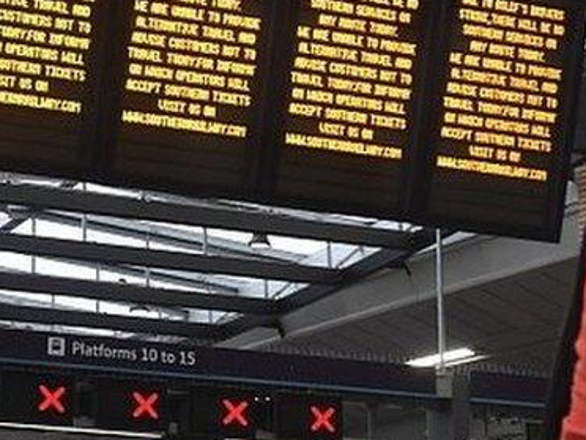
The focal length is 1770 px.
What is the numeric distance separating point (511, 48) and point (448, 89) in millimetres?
441

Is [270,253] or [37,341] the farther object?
[270,253]

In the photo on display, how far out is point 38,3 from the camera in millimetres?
7984

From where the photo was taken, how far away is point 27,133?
7.94 m

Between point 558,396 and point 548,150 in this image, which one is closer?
point 558,396

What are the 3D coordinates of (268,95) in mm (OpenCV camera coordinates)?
(-117, -594, 8457)

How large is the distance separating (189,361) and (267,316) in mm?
12171

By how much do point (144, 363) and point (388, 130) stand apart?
8377 millimetres

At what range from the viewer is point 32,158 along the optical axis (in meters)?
7.92

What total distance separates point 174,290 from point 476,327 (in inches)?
185

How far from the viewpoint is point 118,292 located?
1057 inches

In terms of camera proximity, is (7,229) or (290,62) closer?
(290,62)

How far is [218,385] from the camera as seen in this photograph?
17.3 metres

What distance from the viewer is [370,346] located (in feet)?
93.6

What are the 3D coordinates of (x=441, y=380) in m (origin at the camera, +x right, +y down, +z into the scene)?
(1.51, 1.64, 18.17)

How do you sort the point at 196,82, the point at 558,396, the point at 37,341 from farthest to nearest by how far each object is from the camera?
the point at 37,341
the point at 196,82
the point at 558,396

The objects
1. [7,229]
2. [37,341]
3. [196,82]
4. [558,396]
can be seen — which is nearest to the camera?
[558,396]

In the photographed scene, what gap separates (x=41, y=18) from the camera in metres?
7.98

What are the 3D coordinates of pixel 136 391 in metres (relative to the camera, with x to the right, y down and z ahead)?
(-1.53, 1.68, 17.24)

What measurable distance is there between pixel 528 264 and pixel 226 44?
49.6 ft

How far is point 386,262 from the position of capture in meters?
25.6

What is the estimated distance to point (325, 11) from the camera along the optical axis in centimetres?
863

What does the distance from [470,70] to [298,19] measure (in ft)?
3.24
